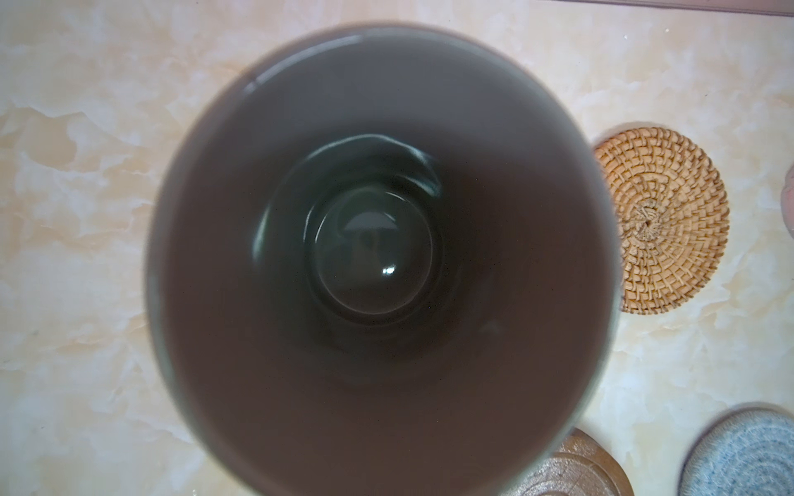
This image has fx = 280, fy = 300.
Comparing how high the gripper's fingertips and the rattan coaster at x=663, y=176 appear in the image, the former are lower.
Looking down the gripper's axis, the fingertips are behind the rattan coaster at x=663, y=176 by 10.8cm.
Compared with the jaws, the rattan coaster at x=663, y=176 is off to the right.
